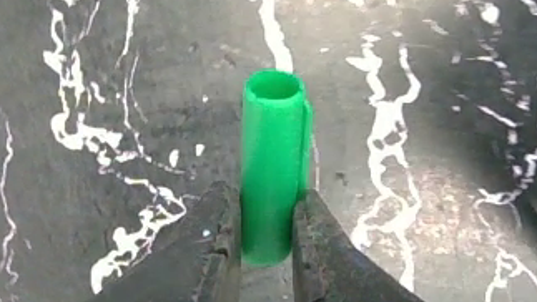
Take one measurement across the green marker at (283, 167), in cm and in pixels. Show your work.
Real size ≈ 1.3 cm
Edge pixels: (241, 166), (309, 169)
Size in the image = sqrt((309 - 241)^2 + (169 - 166)^2) = 68 px
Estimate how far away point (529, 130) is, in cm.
31.3
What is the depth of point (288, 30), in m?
0.311
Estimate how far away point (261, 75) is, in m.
0.126
